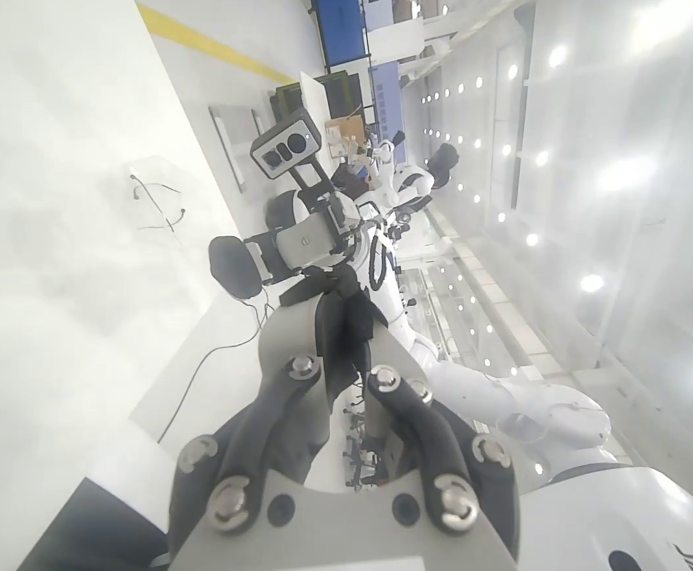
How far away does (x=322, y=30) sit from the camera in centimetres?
548.7

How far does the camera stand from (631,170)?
454.1 cm

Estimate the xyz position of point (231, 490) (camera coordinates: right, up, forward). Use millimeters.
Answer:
(-24, -43, 59)

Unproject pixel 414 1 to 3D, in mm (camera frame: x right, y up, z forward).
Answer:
(1424, 5910, 6464)

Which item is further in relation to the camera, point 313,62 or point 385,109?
point 385,109

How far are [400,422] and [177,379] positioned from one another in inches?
55.24

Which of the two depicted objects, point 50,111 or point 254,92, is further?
point 254,92

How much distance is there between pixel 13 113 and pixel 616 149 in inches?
263.04

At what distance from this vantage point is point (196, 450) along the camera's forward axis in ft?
0.234

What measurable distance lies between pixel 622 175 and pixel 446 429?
6.541 m

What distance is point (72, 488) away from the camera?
236 millimetres

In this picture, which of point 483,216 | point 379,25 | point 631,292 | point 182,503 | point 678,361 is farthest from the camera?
point 483,216

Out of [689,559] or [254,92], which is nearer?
[689,559]

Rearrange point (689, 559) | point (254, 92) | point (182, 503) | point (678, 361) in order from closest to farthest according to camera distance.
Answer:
point (182, 503)
point (689, 559)
point (254, 92)
point (678, 361)

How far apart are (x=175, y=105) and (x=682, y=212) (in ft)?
20.093

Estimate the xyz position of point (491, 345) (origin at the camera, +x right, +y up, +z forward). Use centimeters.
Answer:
(329.7, -138.4, 648.7)

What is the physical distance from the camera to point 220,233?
0.531m

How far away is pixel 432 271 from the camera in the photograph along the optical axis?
723.7cm

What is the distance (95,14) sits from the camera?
359 millimetres

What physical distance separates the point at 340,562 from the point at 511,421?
0.546 m

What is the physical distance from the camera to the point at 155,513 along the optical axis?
0.622 meters

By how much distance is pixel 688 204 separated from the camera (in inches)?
156.37

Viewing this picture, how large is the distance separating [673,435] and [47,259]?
282.66 inches
